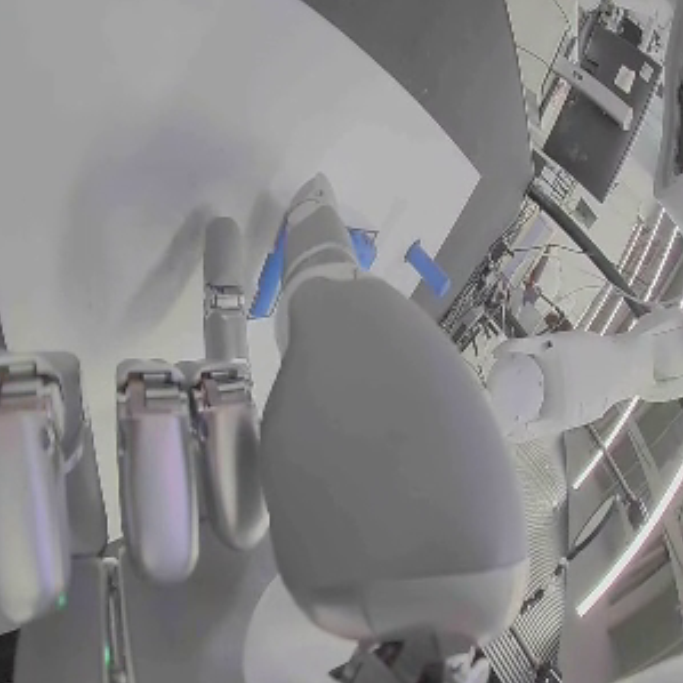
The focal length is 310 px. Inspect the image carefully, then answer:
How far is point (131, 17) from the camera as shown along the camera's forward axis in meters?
0.052

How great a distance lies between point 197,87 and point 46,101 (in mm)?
48

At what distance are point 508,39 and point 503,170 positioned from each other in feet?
0.668

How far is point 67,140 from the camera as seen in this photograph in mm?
57

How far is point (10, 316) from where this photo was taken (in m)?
0.068

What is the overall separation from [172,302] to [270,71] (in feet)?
0.298

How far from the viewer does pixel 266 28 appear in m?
0.082

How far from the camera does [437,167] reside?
0.229m

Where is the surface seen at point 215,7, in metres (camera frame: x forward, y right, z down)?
(0.067, -0.034, -0.083)

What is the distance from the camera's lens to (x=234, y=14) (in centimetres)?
7.2

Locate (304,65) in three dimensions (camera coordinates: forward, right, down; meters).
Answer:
(0.102, -0.011, -0.087)

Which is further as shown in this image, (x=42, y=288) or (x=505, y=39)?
(x=505, y=39)

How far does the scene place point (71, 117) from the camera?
55mm

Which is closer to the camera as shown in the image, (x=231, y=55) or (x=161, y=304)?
(x=231, y=55)

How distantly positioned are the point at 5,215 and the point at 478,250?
2.080ft

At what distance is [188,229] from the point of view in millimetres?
110

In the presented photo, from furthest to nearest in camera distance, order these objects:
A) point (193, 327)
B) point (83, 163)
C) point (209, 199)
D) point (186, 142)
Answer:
point (193, 327)
point (209, 199)
point (186, 142)
point (83, 163)

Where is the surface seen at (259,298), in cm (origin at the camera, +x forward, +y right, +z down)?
(15.1, -4.1, -1.8)

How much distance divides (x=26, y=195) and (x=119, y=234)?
0.036m

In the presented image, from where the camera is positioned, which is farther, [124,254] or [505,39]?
[505,39]

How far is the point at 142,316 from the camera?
117 millimetres

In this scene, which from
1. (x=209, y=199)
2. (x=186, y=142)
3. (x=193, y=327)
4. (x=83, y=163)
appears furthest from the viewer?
(x=193, y=327)
